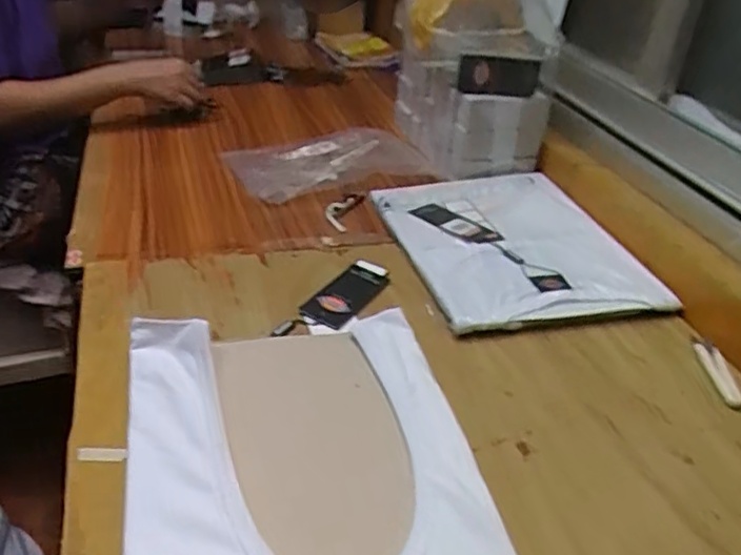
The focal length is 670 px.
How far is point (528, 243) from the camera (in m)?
0.794
